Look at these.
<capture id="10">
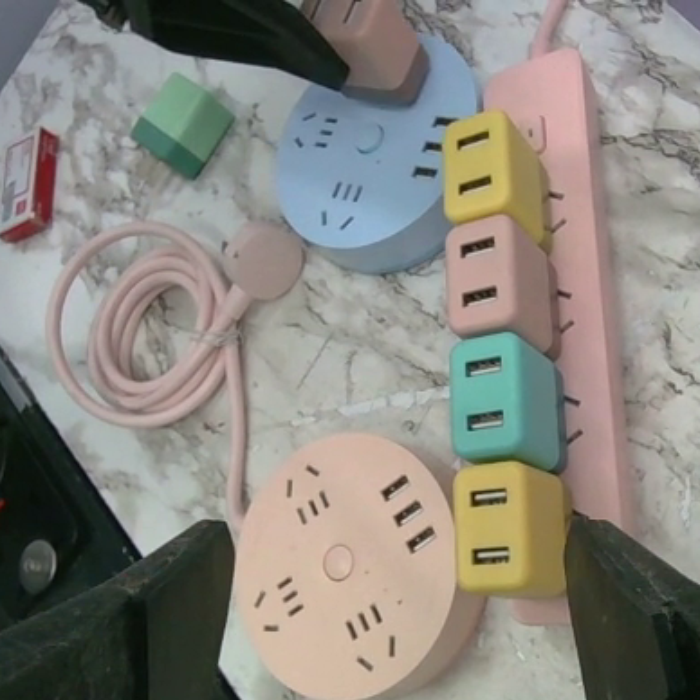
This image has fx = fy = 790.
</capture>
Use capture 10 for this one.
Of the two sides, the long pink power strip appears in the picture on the right.
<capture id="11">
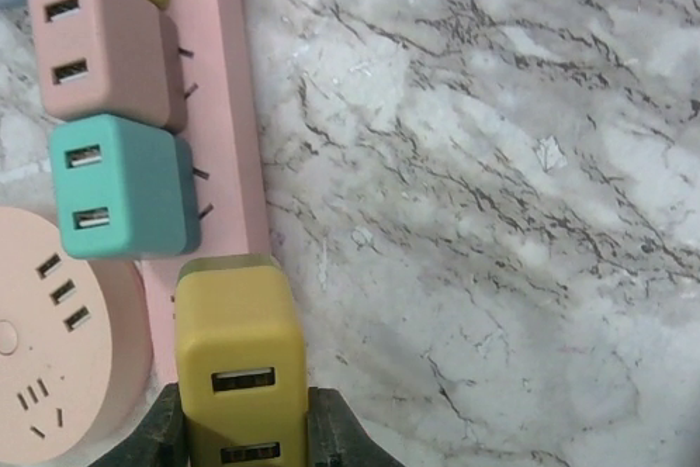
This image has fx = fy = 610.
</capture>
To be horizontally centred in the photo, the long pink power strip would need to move right.
